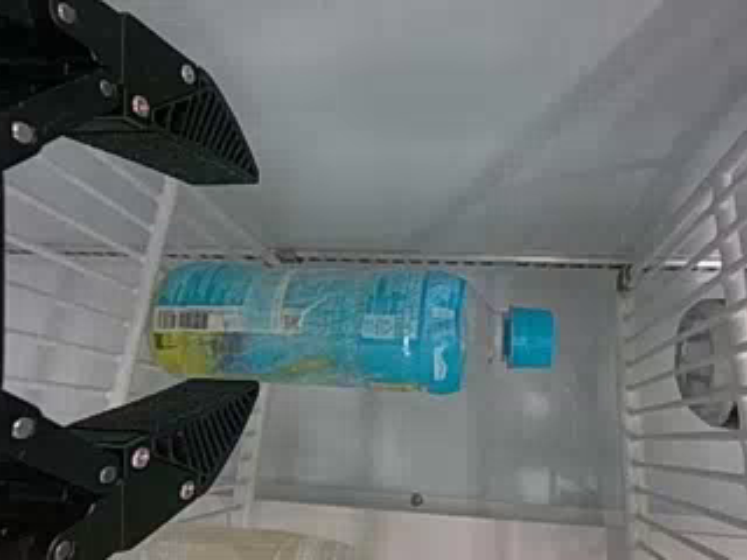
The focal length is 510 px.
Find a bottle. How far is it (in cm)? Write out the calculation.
Position in the image: (276, 325)
Edges: (153, 321), (552, 337)
Size in the image = √((552 − 153)² + (337 − 321)²) = 399 px
True size ≈ 19.8 cm
Depth = focal length × true size / size in the image = 510 × 19.8 / 399 = 25.3 cm
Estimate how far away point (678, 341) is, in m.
0.272
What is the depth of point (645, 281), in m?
0.340
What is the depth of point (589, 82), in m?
0.199
